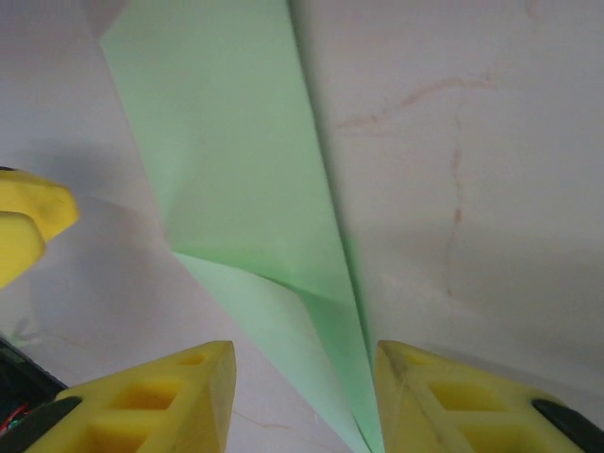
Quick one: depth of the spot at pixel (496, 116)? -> 9.1 centimetres
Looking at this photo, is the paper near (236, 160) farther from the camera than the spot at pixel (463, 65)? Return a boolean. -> True
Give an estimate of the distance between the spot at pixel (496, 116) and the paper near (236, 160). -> 8.9 centimetres
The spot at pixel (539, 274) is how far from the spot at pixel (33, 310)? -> 37.0 centimetres
